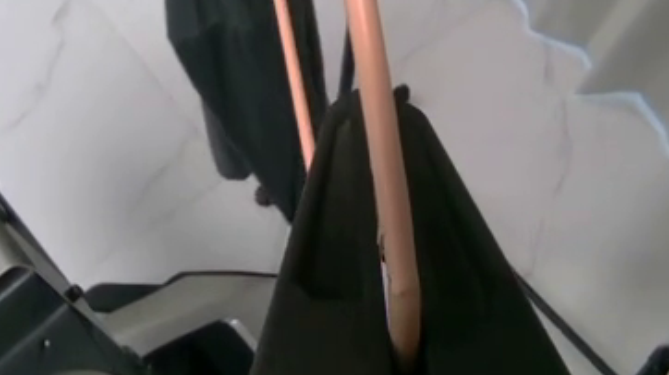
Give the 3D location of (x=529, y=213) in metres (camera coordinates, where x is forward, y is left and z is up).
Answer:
(1.262, -0.409, -0.052)

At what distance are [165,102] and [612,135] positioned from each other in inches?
39.57

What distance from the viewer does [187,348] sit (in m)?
0.86

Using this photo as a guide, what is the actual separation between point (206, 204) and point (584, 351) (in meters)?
0.79

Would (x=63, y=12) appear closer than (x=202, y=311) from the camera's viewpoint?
No

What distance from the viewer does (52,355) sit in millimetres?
373

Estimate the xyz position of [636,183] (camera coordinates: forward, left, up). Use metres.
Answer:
(1.302, -0.658, 0.010)

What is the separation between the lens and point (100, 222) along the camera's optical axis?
1168 millimetres

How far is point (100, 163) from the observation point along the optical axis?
121.5 centimetres

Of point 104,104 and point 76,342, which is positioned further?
point 104,104

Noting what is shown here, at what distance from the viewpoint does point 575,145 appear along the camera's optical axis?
133.2 centimetres

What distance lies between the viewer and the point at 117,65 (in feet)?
4.28

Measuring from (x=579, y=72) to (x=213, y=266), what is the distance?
0.96m

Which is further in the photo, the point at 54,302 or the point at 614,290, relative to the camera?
the point at 614,290

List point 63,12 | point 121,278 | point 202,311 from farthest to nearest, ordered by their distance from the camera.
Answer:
1. point 63,12
2. point 121,278
3. point 202,311

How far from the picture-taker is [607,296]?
3.956ft

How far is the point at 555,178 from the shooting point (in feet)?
4.25

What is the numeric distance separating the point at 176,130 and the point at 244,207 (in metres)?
0.23

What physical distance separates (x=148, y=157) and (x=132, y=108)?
0.420ft

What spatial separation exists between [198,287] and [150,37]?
2.327 ft

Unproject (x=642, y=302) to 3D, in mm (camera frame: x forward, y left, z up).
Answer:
(1205, -609, -225)

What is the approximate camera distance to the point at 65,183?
1.19m

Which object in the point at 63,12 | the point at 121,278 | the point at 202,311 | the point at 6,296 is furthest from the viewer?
the point at 63,12
